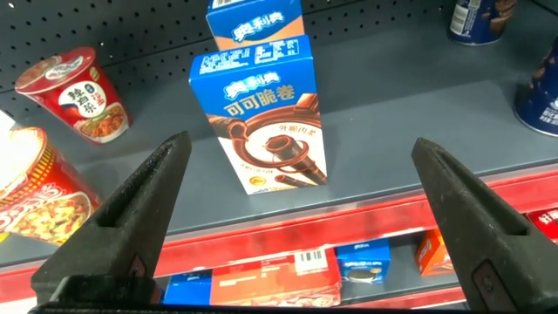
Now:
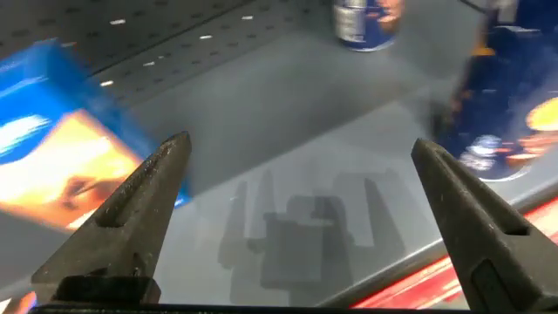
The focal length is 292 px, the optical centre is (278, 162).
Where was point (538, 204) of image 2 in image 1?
out of view
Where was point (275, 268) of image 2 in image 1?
[380, 161]
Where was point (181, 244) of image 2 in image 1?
hidden
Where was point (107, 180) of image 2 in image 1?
hidden
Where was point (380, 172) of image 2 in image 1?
[469, 120]
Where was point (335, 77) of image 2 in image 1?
[442, 59]
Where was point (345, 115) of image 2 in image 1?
[447, 84]
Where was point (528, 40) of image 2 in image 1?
out of view
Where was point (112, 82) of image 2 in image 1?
hidden
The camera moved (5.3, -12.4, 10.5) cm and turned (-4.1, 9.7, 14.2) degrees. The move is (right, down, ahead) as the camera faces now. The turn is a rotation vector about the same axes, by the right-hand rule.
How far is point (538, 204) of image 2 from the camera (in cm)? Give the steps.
Same point in image 1: out of view, so can't triangulate
Estimated depth ≈ 21.0 cm
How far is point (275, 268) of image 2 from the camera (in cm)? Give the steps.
Same point in image 1: (380, 161)
Lens distortion: small
With the camera's turn undone = (380, 161) rotated by (4.1, -9.7, -14.2) degrees = (322, 123)
Parallax in y = 123 - 268 = -145 px
Pixels from centre = 123 - 162 = -39 px
Depth = (focal length × move down - pixels from centre × move ahead) / parallax = (292 × (-12.4) - (-39) × 10.5) / (-145) = (-3620.8 - (-409.5)) / (-145) = -3211.3 / (-145) = 22.1 cm
